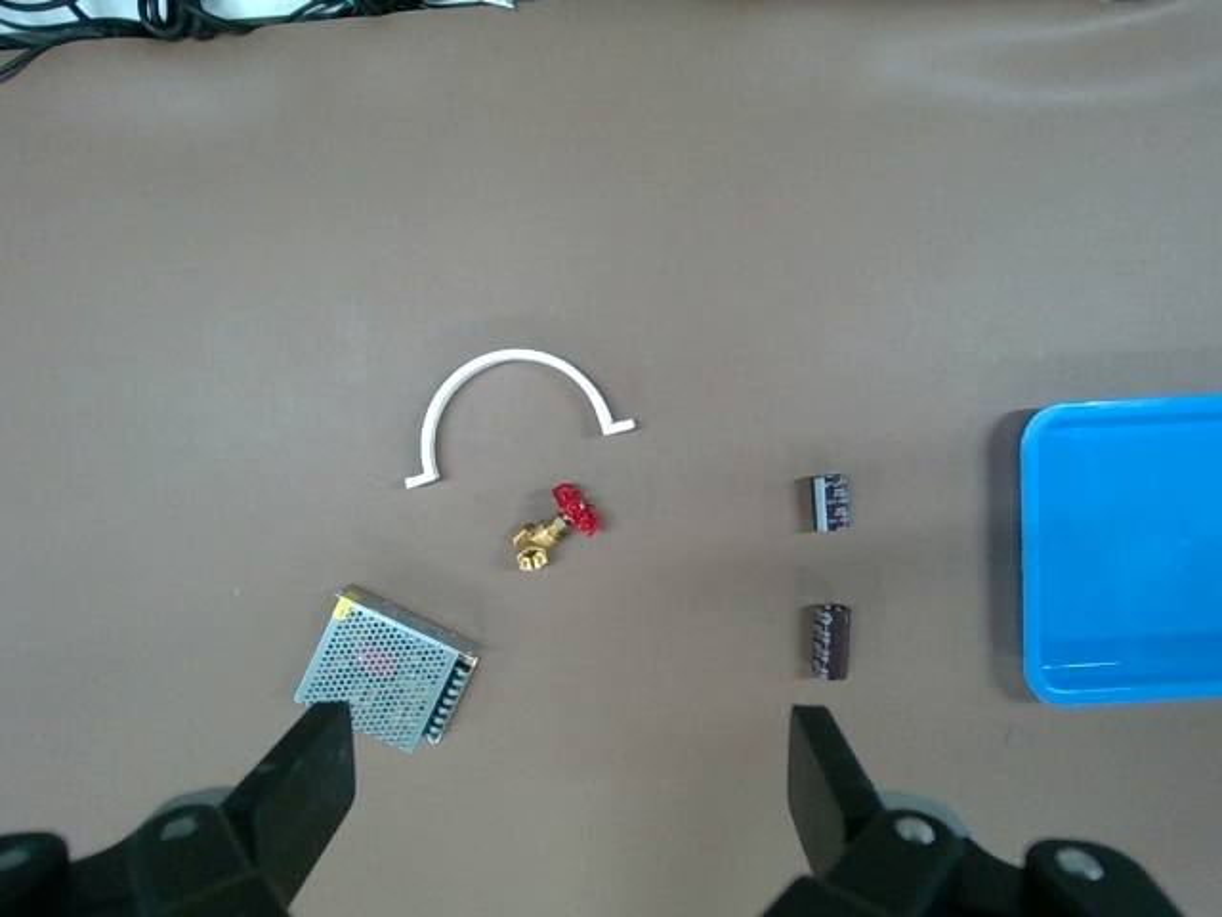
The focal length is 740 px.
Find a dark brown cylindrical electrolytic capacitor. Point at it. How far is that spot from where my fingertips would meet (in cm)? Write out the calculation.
Where the fingertips would meet: pixel (570, 746), depth ≈ 16.4 cm
Dark brown cylindrical electrolytic capacitor: pixel (829, 654), depth ≈ 63.8 cm
Ahead = object depth - fingertip depth = 63.8 - 16.4 = 47.4 cm
Right of the fingertips ≈ 19.4 cm
Down from the fingertips ≈ 10.0 cm
Distance = √(ahead² + right² + down²) = √(47.4² + 19.4² + 10.0²) = 52.2 cm
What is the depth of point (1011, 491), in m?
0.661
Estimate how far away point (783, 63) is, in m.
0.633
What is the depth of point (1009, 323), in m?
0.652
